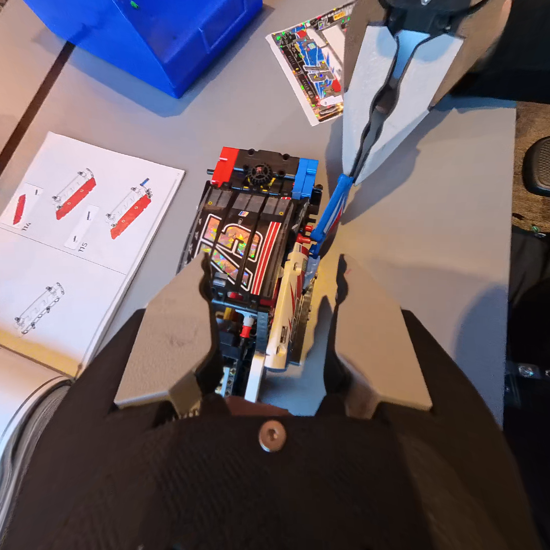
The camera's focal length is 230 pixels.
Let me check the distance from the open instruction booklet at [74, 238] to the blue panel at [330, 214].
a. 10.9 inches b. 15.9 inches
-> a. 10.9 inches
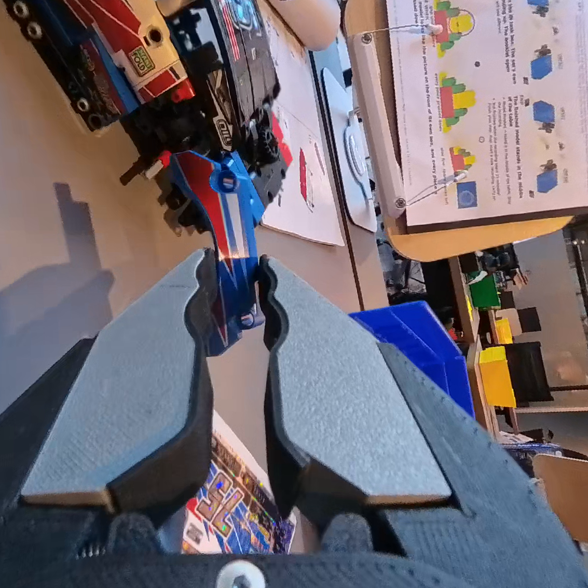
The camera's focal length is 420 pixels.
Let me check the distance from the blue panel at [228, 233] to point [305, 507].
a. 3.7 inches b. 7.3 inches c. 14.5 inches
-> a. 3.7 inches
